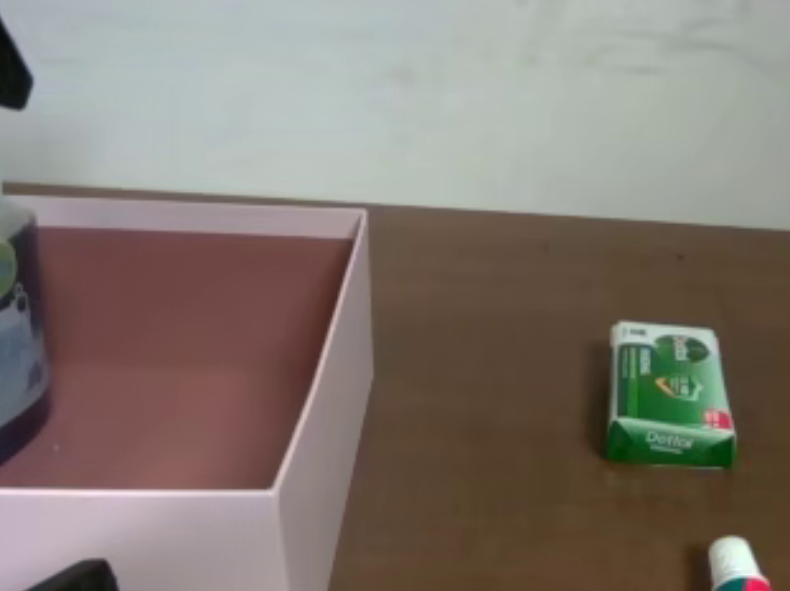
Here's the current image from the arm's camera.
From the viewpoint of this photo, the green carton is thirty-seven centimetres away.
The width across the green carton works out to five centimetres.
